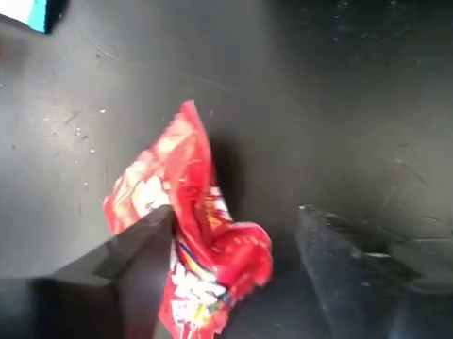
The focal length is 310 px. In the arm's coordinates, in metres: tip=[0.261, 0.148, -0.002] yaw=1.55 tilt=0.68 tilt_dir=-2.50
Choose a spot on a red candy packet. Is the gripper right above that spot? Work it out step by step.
Red candy packet: at (190, 226)
Spot straight below the gripper: (237, 219)
Error right in the picture: about -0.010 m
Error up in the picture: about -0.002 m
Picture right, in the arm's axes = (cos(yaw), sin(yaw)) = (cos(1.55), sin(1.55)) = (0.021, 1.000)
Picture up, in the arm's axes = (-sin(yaw), cos(yaw)) = (-1.000, 0.021)
Move = error right * picture right + error up * picture up = -0.010 * (0.021, 1.000) + (-0.002) * (-1.000, 0.021) = (0.002, -0.010) m
Target = tip + move = (0.261, 0.148) + (0.002, -0.010) = (0.263, 0.138) m
Length of the move = sqrt(0.002^2 + (-0.010)^2) = 0.010 m
Lined up (within 0.02 m)? 0.010 < 0.02, so yes
